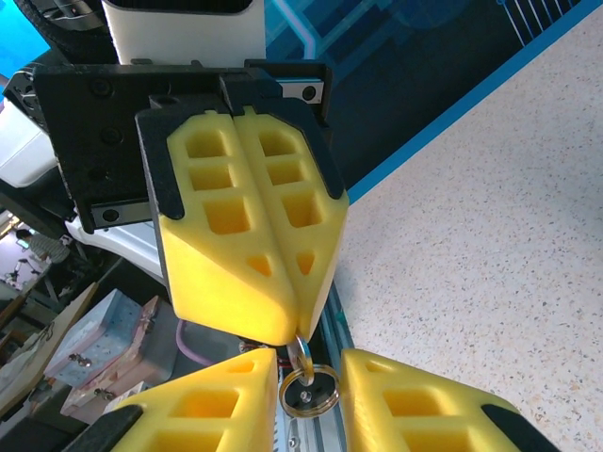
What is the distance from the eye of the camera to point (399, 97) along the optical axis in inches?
27.03

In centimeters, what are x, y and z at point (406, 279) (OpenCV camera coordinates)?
(13.1, 6.3, 46.7)

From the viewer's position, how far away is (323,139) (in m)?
0.11

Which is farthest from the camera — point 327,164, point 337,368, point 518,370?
point 337,368

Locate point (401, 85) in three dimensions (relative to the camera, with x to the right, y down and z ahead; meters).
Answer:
(0.182, -0.266, 0.675)

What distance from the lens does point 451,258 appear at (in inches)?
17.30

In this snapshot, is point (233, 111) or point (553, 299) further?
point (553, 299)

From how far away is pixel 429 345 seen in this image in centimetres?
38.2

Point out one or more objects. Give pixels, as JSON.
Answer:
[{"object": "small ring", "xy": [308, 388]}]

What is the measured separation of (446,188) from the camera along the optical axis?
1.746 feet

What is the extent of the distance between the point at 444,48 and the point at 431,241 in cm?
38.8

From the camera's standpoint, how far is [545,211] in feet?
1.29

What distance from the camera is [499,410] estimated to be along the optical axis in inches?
2.44

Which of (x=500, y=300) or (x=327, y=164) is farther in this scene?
(x=500, y=300)

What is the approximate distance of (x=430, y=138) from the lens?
0.67 m

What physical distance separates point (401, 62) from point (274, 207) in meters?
0.66

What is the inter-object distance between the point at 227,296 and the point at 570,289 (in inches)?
13.81

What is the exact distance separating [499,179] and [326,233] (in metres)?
0.46
